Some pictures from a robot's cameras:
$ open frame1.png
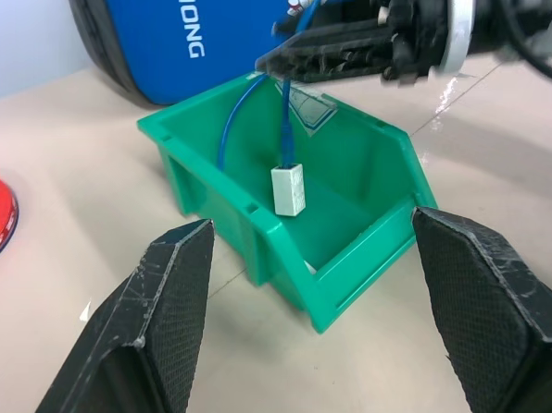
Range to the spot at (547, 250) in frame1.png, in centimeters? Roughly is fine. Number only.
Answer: 26
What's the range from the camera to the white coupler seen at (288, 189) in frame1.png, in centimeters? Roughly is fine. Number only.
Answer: 27
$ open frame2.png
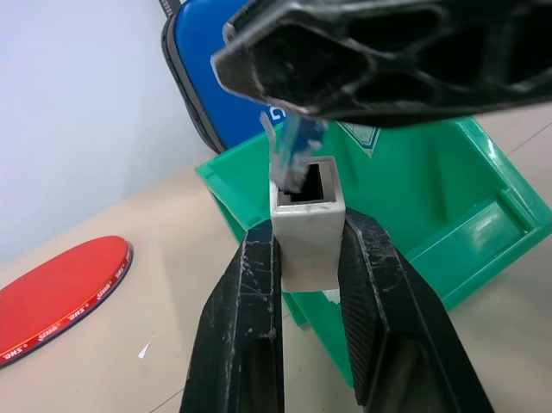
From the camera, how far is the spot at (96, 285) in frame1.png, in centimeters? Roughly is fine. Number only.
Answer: 26
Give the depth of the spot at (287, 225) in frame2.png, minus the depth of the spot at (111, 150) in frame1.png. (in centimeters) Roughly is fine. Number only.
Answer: -29
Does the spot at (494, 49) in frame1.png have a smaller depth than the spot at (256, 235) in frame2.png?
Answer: No.
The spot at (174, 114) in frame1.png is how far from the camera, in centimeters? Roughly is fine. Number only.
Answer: 27
